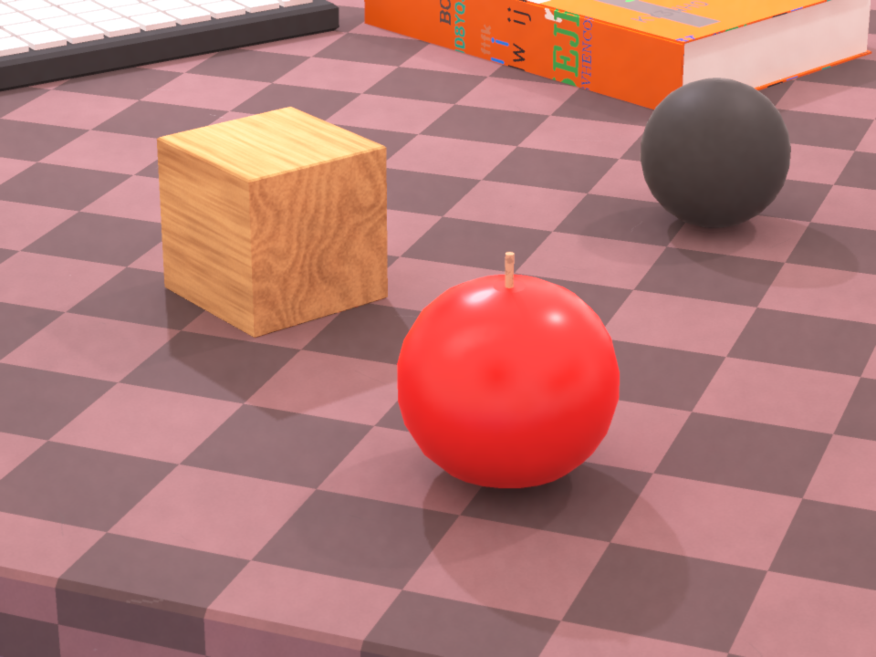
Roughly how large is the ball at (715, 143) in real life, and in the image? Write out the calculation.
True span ≈ 5.6 cm
Endpoints: (715, 78), (715, 227)
Apparent span = 227 - 78 = 149 px
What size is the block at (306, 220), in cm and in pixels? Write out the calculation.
True span ≈ 8.0 cm
Endpoints: (162, 228), (386, 216)
Apparent span = √((386 - 162)² + (228 - 216)²) = 224 px
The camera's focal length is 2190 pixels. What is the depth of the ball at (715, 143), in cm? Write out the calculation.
Distance = focal length × true span / apparent span = 2190 × 5.6 / 149 = 82.3 cm
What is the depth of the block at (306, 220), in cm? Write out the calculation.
Distance = focal length × true span / apparent span = 2190 × 8.0 / 224 = 78.2 cm
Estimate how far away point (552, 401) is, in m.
0.610
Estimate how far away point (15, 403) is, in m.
0.695
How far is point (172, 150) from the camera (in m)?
0.752
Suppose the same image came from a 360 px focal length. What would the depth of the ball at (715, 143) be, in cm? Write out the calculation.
Distance = focal length × true span / apparent span = 360 × 5.6 / 149 = 13.5 cm
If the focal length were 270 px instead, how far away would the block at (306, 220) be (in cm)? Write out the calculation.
Distance = focal length × true span / apparent span = 270 × 8.0 / 224 = 9.6 cm
